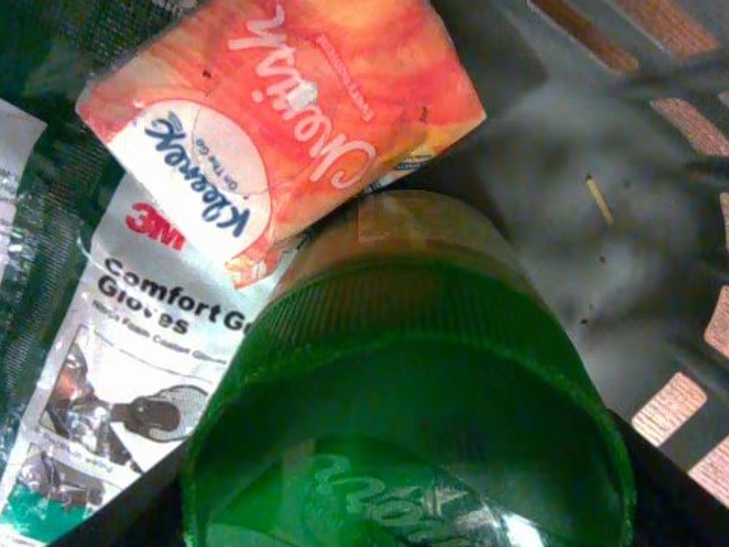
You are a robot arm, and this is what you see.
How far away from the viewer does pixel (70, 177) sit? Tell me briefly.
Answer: Measured from the camera, pixel (70, 177) is 11.8 cm away.
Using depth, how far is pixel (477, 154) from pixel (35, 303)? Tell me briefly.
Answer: Pixel (35, 303) lies at a distance from pixel (477, 154) of about 11.7 cm.
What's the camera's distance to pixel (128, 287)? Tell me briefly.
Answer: Pixel (128, 287) sits 12.1 cm from the camera.
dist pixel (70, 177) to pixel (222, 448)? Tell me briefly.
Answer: The distance separating pixel (70, 177) and pixel (222, 448) is roughly 8.3 cm.
